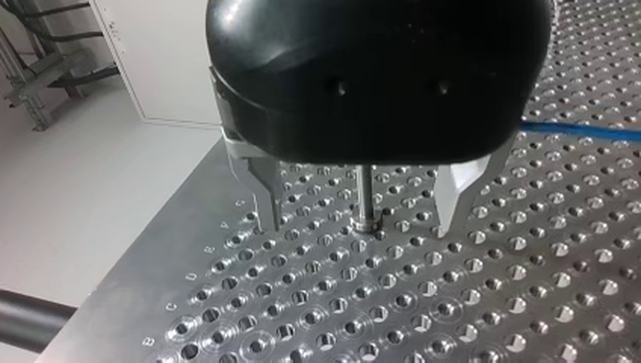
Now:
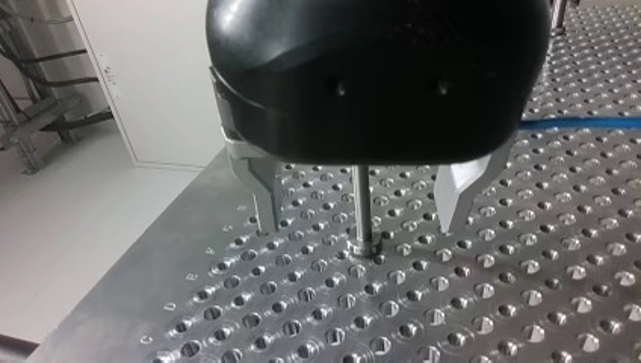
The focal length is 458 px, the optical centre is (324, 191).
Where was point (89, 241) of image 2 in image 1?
[102, 197]
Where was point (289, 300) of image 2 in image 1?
[297, 272]
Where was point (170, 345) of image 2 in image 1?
[192, 312]
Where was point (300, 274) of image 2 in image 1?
[307, 248]
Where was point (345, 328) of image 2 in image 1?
[347, 298]
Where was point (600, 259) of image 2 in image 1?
[583, 237]
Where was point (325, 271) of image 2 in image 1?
[330, 246]
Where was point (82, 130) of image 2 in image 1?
[89, 86]
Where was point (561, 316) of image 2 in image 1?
[542, 290]
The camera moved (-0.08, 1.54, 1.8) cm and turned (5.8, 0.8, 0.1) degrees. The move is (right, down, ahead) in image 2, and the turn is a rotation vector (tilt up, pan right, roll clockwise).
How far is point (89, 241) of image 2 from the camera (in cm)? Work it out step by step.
In image 1: (102, 197)
Lens distortion: small
Corrected for the turn = (102, 197) rotated by (-5.8, -0.8, -0.1) degrees = (93, 244)
Parallax in x = 93 - 89 = 4 px, too small to triangulate
Depth: about 140.9 cm
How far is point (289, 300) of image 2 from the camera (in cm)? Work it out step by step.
In image 1: (297, 272)
Lens distortion: small
Corrected for the turn = (297, 272) rotated by (-5.8, -0.8, -0.1) degrees = (290, 321)
Parallax in y = 321 - 300 = 21 px
Pixels from centre = 321 - 191 = 130 px
Depth = (focal length * move down - pixels from centre * move ahead) / parallax = (458 * 1.54 - 130 * 1.8) / 21 = (705.32 - 234) / 21 = 471.32 / 21 = 22.4 cm
